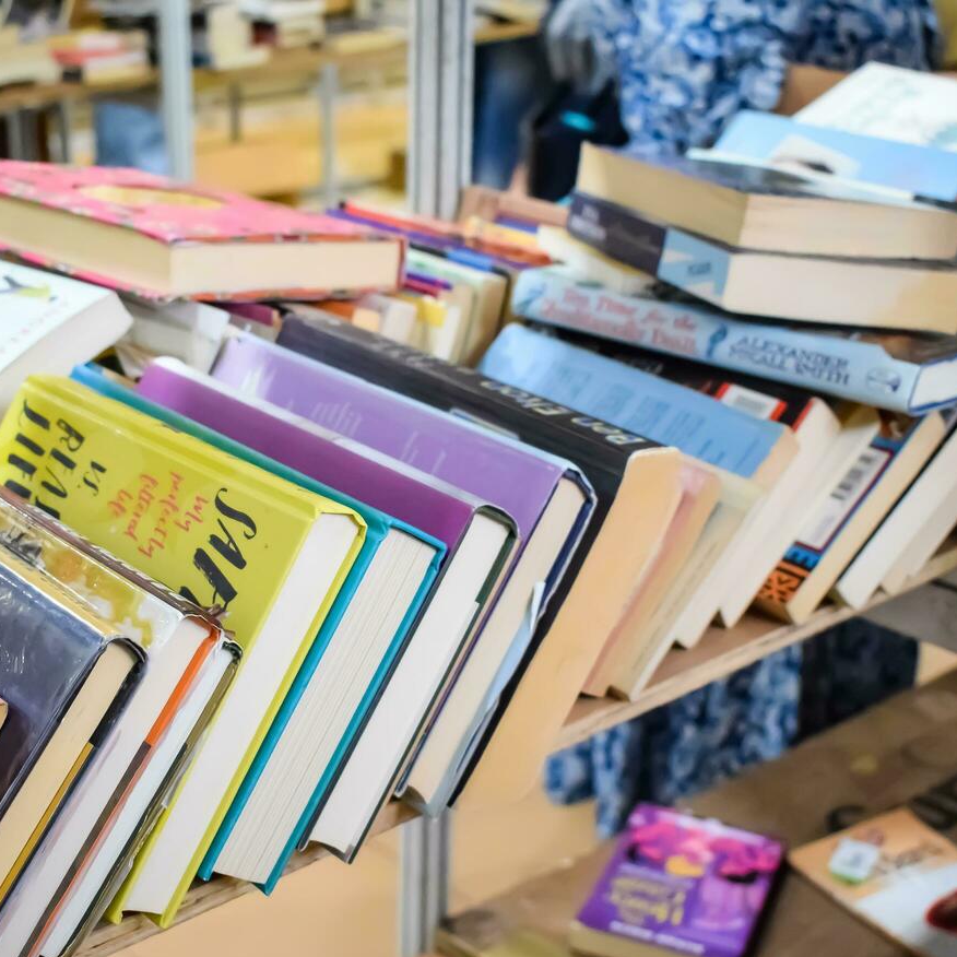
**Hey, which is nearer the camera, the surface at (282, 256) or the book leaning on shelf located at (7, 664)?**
The book leaning on shelf located at (7, 664)

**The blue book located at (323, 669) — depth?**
Around 103.1 cm

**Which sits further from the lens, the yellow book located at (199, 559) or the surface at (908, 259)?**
The surface at (908, 259)

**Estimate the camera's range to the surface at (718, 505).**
Around 119.4 cm

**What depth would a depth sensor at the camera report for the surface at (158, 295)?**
Around 125.5 cm

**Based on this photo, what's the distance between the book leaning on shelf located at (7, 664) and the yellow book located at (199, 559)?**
Around 11.9 cm

